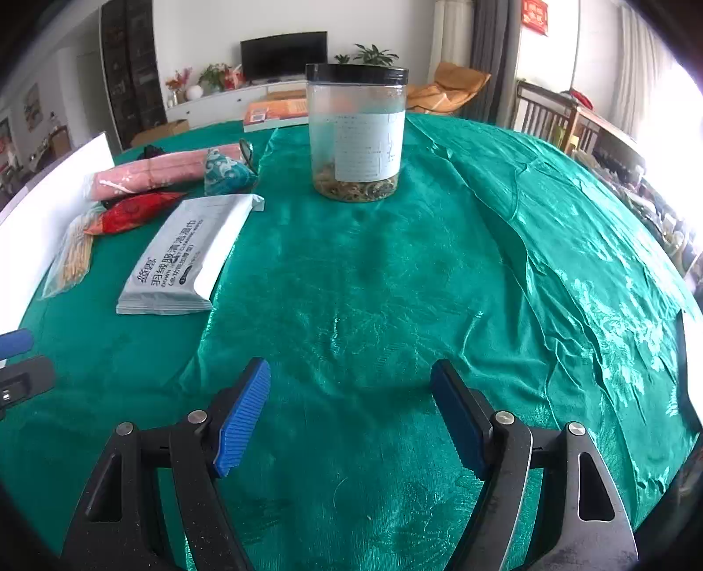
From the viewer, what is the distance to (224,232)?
6.78 inches

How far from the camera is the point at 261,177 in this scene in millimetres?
265

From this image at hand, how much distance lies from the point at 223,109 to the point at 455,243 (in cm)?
297.0

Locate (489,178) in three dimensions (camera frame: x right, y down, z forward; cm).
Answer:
(16.1, -12.5, 27.2)

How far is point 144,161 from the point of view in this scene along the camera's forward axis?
8.23 inches

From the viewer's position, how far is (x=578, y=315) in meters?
0.146

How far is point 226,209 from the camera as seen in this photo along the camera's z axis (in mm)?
188

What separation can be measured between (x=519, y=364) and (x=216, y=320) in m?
0.174

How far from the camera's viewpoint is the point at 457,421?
8.1 cm

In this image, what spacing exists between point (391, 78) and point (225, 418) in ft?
0.734

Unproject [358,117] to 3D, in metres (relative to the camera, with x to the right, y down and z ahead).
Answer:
(0.006, -0.124, 0.174)

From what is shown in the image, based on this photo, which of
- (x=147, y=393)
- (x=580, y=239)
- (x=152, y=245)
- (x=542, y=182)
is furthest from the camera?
(x=542, y=182)

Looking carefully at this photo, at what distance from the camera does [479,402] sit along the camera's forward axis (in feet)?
0.256

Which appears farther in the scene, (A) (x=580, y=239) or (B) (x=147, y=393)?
(A) (x=580, y=239)

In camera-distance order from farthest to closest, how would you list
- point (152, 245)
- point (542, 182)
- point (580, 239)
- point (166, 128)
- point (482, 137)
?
point (166, 128)
point (482, 137)
point (542, 182)
point (580, 239)
point (152, 245)

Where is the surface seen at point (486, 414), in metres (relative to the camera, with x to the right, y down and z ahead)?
(0.043, 0.041, 0.072)

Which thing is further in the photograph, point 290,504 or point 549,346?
point 549,346

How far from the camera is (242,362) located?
0.128 metres

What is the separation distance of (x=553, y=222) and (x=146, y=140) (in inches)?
124.82

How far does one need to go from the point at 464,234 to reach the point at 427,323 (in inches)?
3.81

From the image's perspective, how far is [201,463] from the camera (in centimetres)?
5.0

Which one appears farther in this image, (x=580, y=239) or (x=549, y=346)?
(x=580, y=239)

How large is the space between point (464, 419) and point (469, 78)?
92.83 inches
